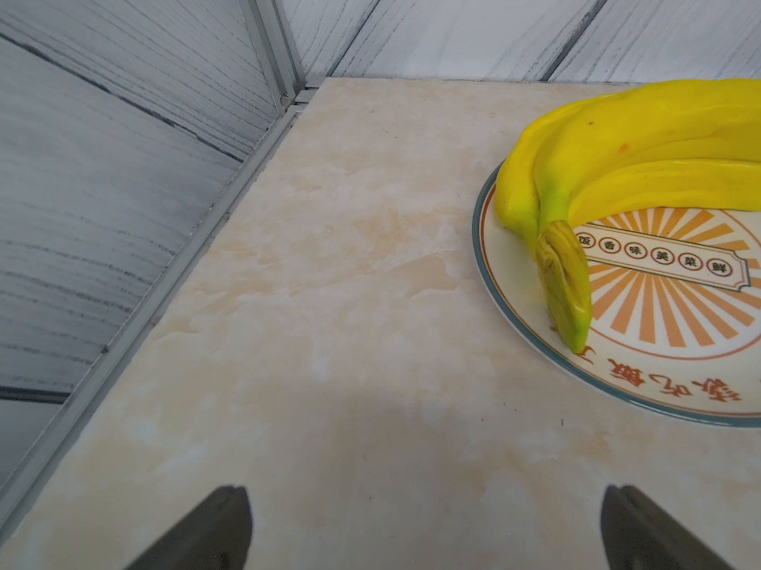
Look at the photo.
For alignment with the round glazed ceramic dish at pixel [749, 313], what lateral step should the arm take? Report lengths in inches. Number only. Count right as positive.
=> 6.6
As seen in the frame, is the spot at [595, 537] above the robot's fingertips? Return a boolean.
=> False
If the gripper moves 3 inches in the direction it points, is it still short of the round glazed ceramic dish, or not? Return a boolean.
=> True
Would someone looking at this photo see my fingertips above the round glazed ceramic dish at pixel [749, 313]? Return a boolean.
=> False
